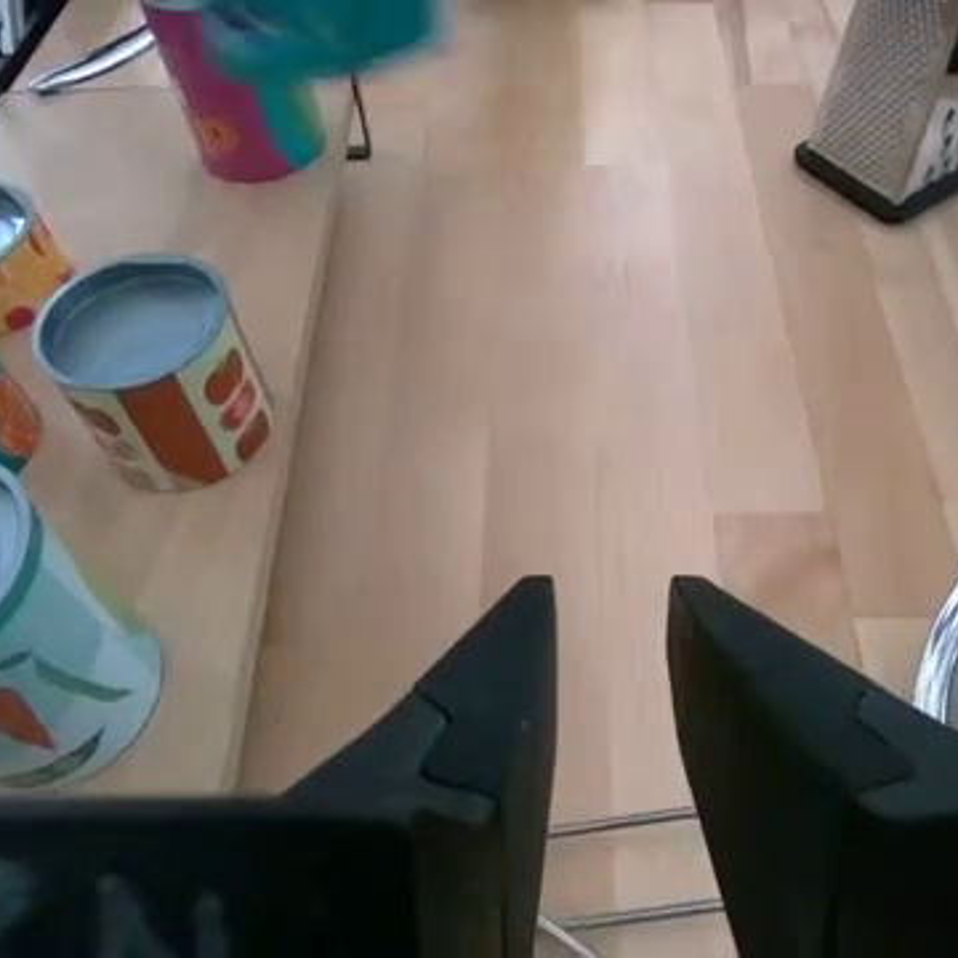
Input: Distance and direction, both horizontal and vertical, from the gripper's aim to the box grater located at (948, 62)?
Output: The move is 17.6 centimetres right and 9.7 centimetres up.
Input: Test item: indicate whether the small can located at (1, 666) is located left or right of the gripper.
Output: Left for the small can located at (1, 666).
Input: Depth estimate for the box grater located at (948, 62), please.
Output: It's 38.9 centimetres away.
